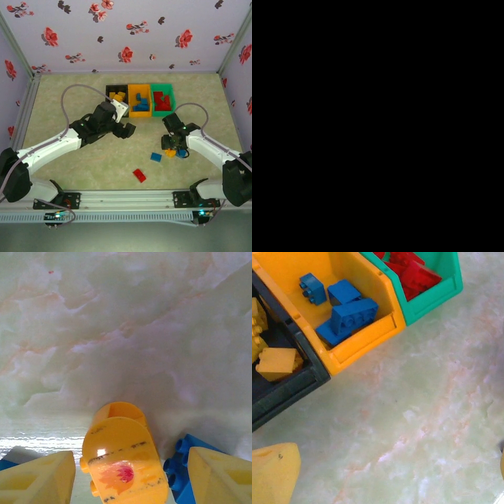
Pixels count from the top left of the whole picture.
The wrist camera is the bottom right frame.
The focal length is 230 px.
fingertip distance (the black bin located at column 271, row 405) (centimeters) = 19.8
